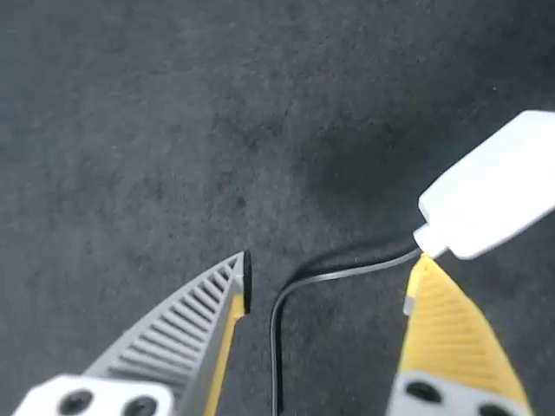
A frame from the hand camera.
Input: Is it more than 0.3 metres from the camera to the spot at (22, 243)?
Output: No
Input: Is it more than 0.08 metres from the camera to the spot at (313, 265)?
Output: Yes
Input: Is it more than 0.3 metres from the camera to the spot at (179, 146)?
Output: No
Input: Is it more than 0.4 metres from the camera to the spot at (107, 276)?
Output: No
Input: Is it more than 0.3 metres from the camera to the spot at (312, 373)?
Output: No
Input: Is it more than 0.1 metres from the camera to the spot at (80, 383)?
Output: No
